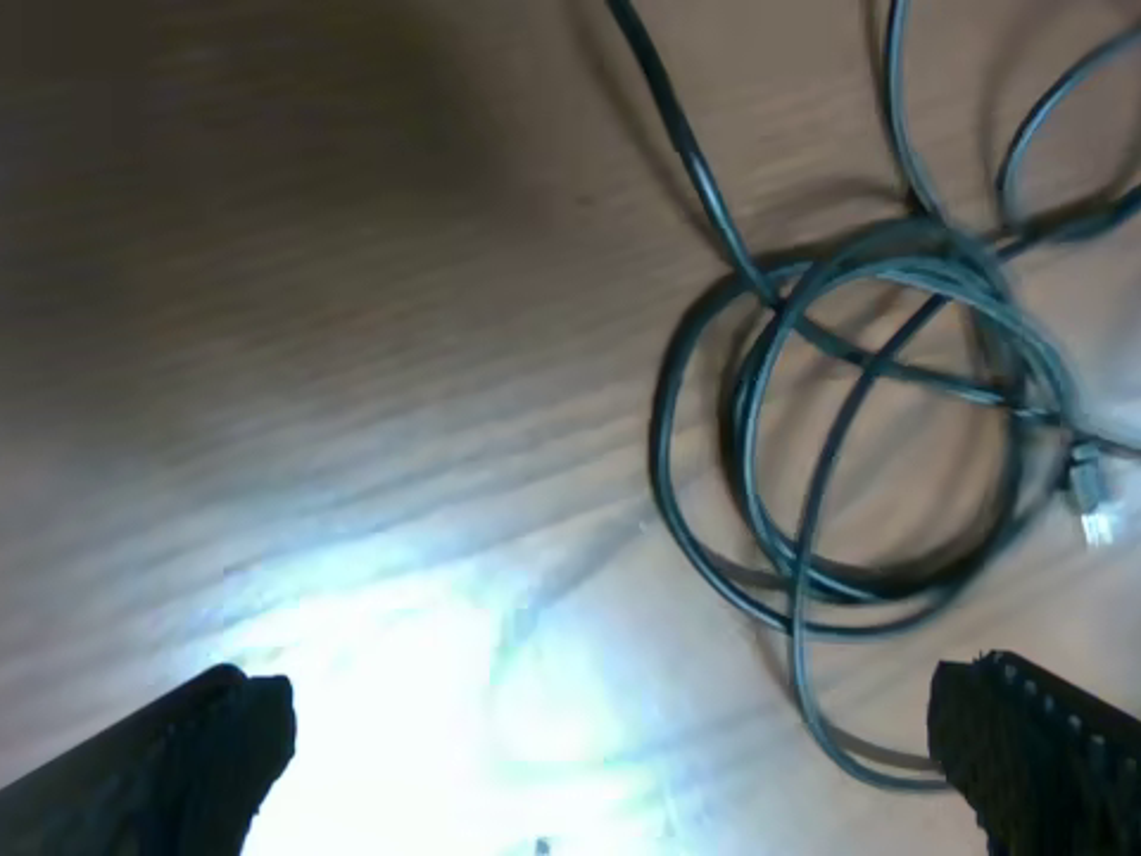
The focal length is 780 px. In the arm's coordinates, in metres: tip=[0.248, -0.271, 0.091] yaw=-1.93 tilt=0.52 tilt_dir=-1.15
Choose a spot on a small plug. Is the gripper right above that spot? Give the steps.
Small plug: pixel (1092, 498)
Spot straight below the gripper: (452, 530)
Gap right in the picture ≈ 0.208 m
Gap up in the picture ≈ -0.003 m
Picture right, in the arm's axes = (cos(yaw), sin(yaw)) = (cos(-1.93), sin(-1.93)) = (-0.352, -0.936)
Picture up, in the arm's axes = (-sin(yaw), cos(yaw)) = (0.936, -0.352)
Move = gap right · picture right + gap up · picture up = 0.208 · (-0.352, -0.936) + (-0.003) · (0.936, -0.352) = (-0.076, -0.194) m
New position = tip + move = (0.248, -0.271) + (-0.076, -0.194) = (0.172, -0.465) m
Length of the move = √((-0.076)² + (-0.194)²) = 0.208 m
Lined up (within 0.02 m)? 0.208 ≥ 0.02, so no
